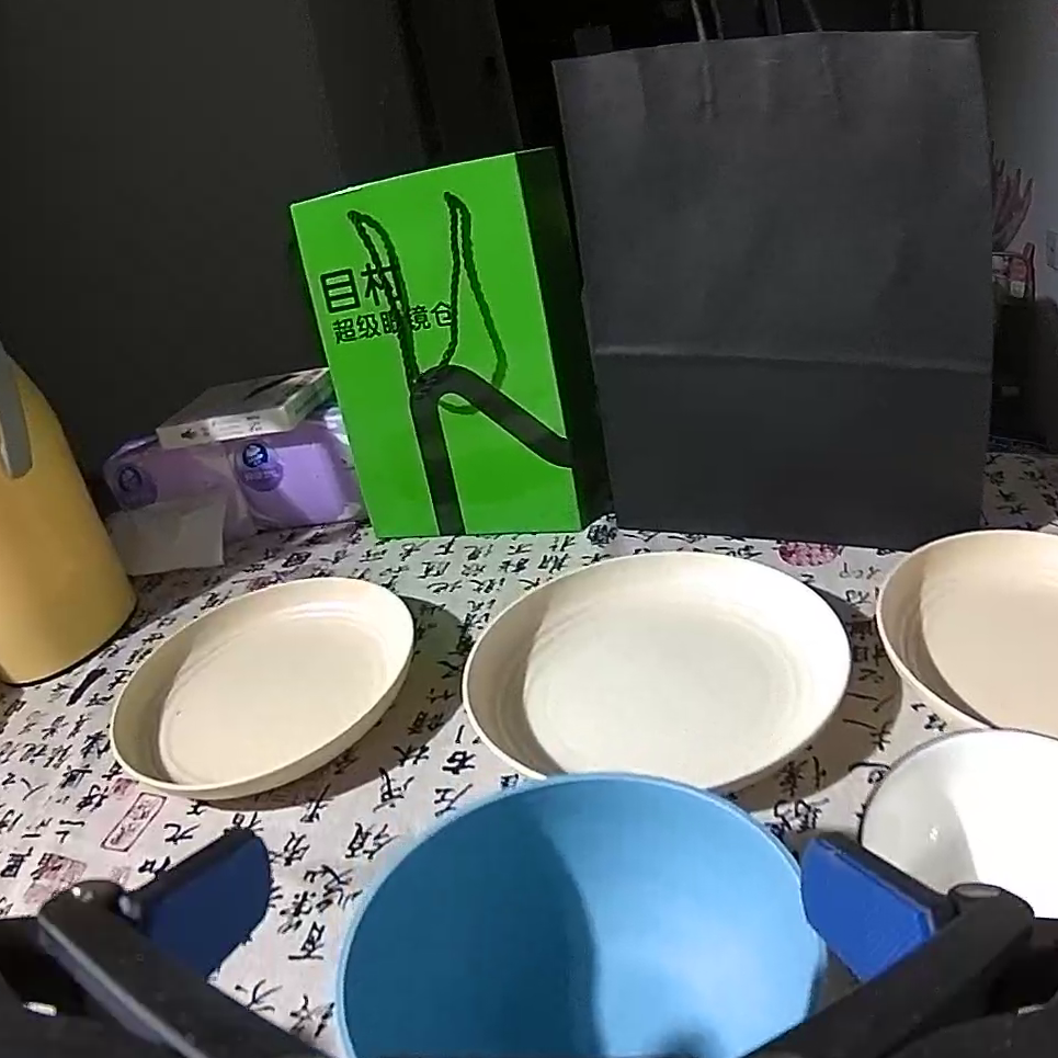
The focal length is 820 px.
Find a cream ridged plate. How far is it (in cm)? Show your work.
Location: (691, 668)
Opposite edges: (471, 655), (846, 680)
Apparent size = √((846 - 471)² + (680 - 655)²) = 376 px
Real size ≈ 21.0 cm
Distance from the camera = focal length · real size / apparent size = 820 · 21.0 / 376 = 45.8 cm
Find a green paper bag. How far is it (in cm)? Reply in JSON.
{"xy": [441, 282], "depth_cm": 53.4}
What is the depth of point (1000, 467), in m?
0.61
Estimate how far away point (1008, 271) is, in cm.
170.5
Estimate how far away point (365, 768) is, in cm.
44.6
